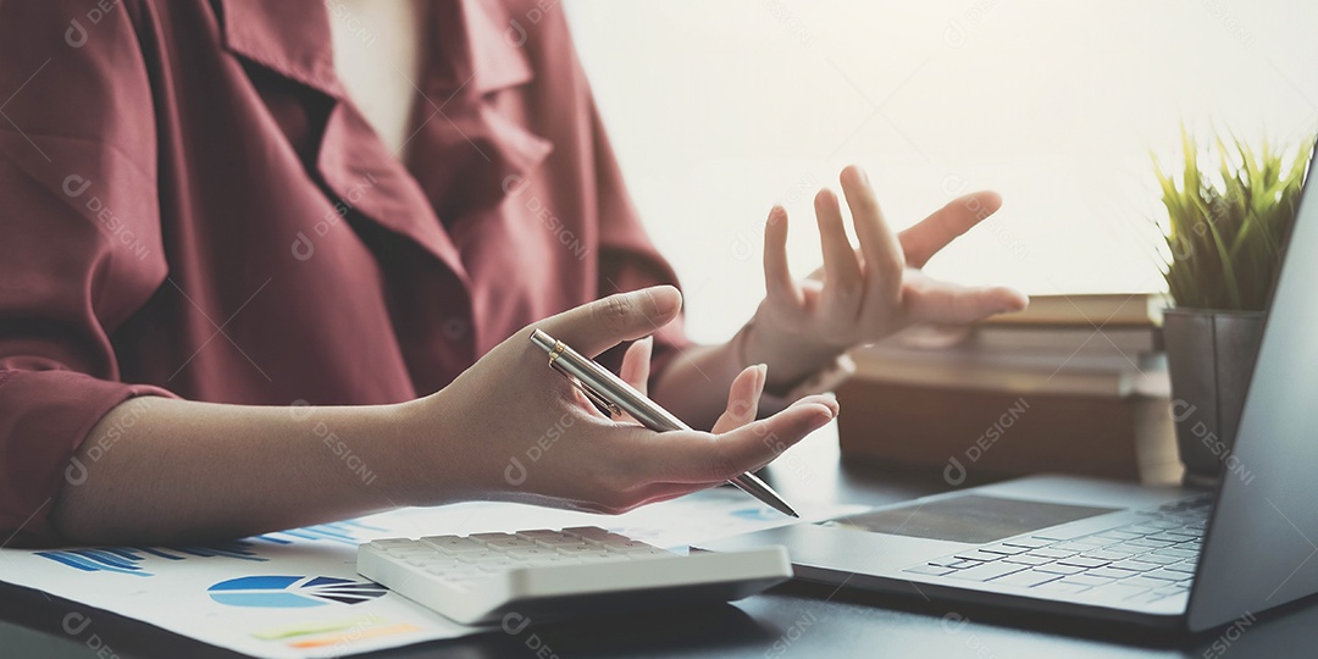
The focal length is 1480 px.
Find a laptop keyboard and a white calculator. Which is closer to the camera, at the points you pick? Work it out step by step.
Laptop keyboard: at (1094, 557), depth ≈ 65.1 cm
White calculator: at (559, 574), depth ≈ 54.0 cm
Depths: 54.0 < 65.1
Closer: white calculator
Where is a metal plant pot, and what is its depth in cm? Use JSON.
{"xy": [1208, 383], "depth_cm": 100.1}
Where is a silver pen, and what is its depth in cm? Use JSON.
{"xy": [635, 406], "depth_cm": 64.5}
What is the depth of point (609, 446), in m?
0.657
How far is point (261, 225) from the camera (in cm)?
109.3
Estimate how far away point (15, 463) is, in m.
0.737
